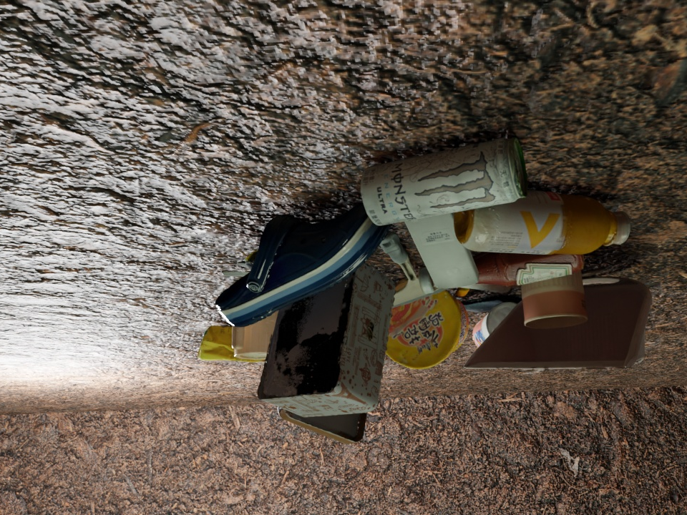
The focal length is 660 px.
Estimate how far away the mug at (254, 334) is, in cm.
104.4
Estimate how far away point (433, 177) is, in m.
0.575
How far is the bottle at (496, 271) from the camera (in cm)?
83.1
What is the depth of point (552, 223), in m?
0.669
